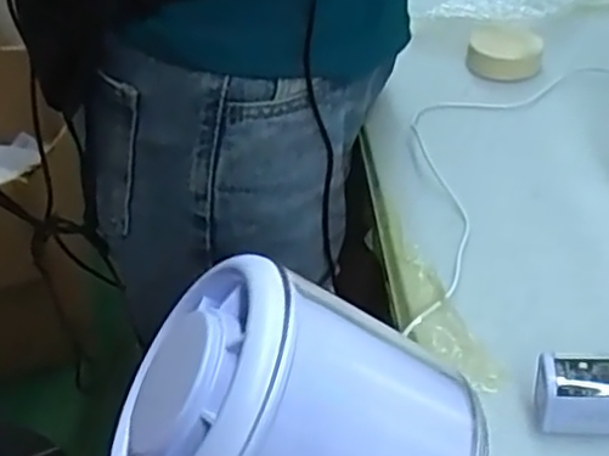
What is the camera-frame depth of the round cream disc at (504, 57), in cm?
63.7
